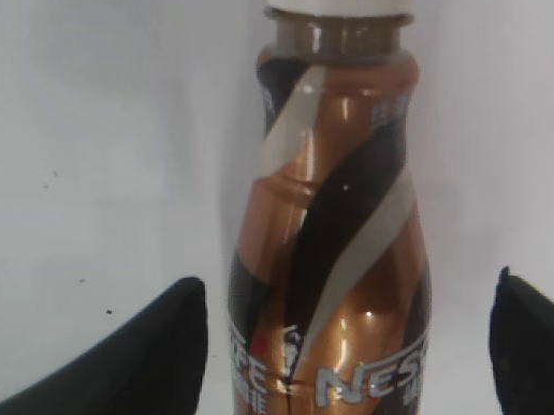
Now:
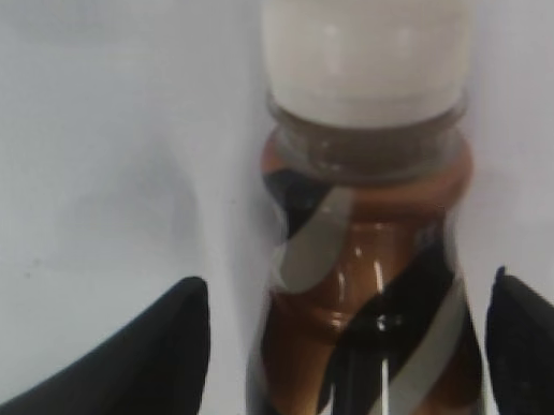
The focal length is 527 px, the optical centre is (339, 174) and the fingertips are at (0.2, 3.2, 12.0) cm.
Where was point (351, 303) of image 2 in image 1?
[319, 173]
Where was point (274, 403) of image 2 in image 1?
[254, 274]
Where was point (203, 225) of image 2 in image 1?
[201, 152]
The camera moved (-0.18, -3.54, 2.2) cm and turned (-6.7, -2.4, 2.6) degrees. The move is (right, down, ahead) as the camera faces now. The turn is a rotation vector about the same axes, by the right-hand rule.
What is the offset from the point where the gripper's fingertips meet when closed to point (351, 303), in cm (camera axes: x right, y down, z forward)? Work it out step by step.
In image 1: (319, 173)
Lens distortion: small
With the camera's turn undone = (319, 173) rotated by (6.7, 2.4, -2.6) degrees = (340, 112)
Shift in y = 112 - 303 = -191 px
Pixels from centre = 112 - 174 = -62 px
Depth = (focal length · move down - pixels from centre · move ahead) / shift = (527 · (-3.54) - (-62) · 2.2) / (-191) = (-1865.58 - (-136.4)) / (-191) = -1729.18 / (-191) = 9.1 cm
Right of the camera = (x - centre x) · depth / focal length = (351 - 339) · 9.1 / 527 = 0.2 cm
Down from the camera = (y - centre y) · depth / focal length = (303 - 174) · 9.1 / 527 = 2.2 cm
Offset = (right, down, depth) - fingertips = (0.2, 2.2, 9.1) - (0.2, 3.2, 12.0) = (0.0, -1.0, -2.9) cm
If I closed now, would that point be between the fingertips? no
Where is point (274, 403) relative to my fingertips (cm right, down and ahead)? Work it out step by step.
In image 1: (254, 274)
Lens distortion: small
With the camera's turn undone = (254, 274) rotated by (6.7, 2.4, -2.6) degrees = (281, 214)
Shift in y = 214 - 403 = -189 px
Pixels from centre = 214 - 174 = 40 px
Depth = (focal length · move down - pixels from centre · move ahead) / shift = (527 · (-3.54) - 40 · 2.2) / (-189) = (-1865.58 - 88) / (-189) = -1953.58 / (-189) = 10.3 cm
Right of the camera = (x - centre x) · depth / focal length = (274 - 339) · 10.3 / 527 = -1.3 cm
Down from the camera = (y - centre y) · depth / focal length = (403 - 174) · 10.3 / 527 = 4.5 cm
Offset = (right, down, depth) - fingertips = (-1.3, 4.5, 10.3) - (0.2, 3.2, 12.0) = (-1.5, 1.3, -1.7) cm
If I closed now, would that point be between the fingertips? yes
